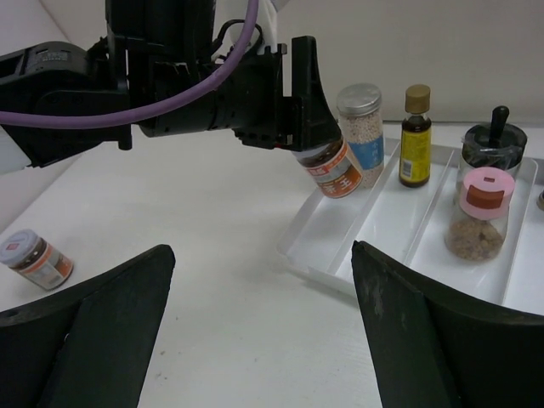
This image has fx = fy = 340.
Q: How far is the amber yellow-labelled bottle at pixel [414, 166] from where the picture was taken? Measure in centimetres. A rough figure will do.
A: 47 cm
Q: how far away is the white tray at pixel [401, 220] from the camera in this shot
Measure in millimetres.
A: 468 mm
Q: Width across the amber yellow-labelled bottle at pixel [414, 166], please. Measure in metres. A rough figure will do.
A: 0.04 m
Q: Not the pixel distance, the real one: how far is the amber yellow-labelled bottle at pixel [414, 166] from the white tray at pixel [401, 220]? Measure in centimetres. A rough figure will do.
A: 8 cm
